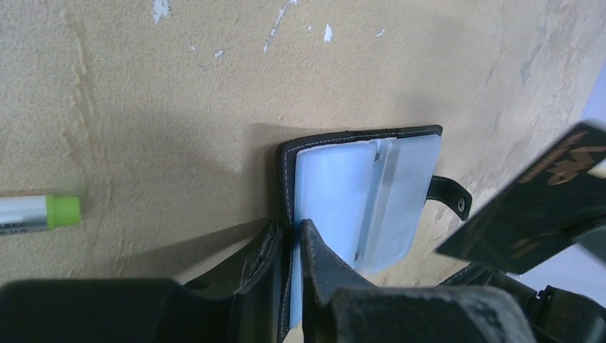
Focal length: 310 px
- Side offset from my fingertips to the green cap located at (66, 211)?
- Left 6.3 cm
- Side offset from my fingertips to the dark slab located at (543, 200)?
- Right 10.7 cm
